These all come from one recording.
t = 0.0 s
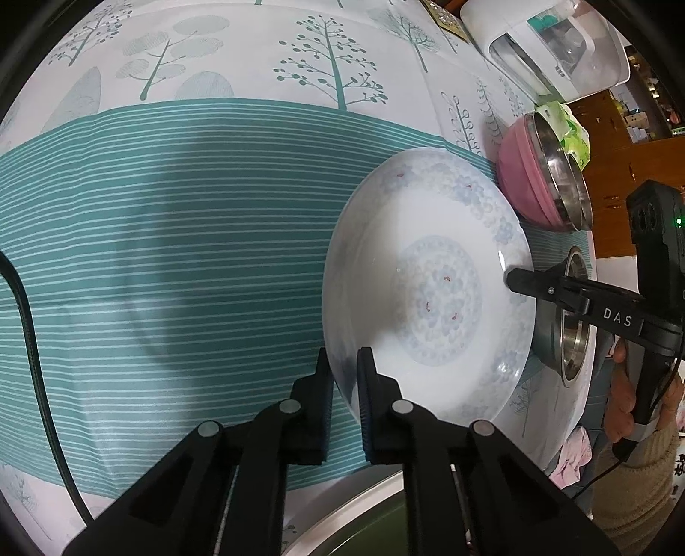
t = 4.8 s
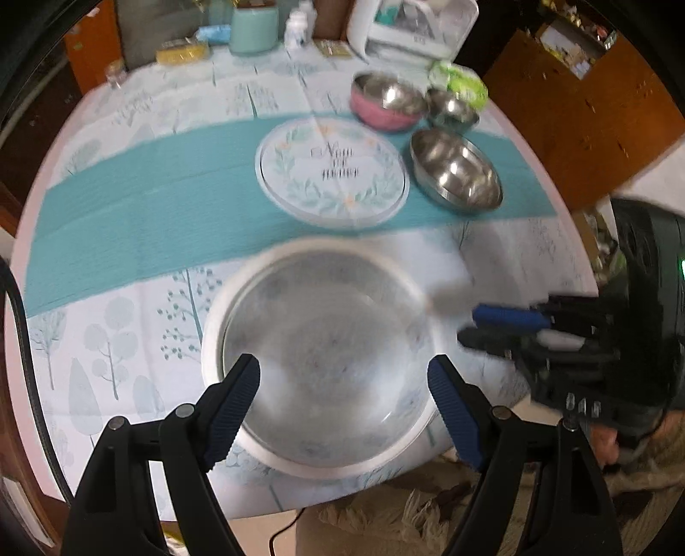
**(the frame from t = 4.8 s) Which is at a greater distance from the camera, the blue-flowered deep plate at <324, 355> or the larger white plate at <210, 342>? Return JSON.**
{"estimate": "blue-flowered deep plate"}

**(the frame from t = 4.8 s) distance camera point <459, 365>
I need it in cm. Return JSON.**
{"estimate_cm": 28.6}

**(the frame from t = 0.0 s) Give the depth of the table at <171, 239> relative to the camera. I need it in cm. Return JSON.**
{"estimate_cm": 11.4}

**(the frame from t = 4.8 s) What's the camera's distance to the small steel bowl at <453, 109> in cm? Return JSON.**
{"estimate_cm": 38.2}

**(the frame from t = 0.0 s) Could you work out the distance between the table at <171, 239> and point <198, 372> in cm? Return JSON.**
{"estimate_cm": 7.0}

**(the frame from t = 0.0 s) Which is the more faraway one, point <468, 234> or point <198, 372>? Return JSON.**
{"estimate": "point <468, 234>"}

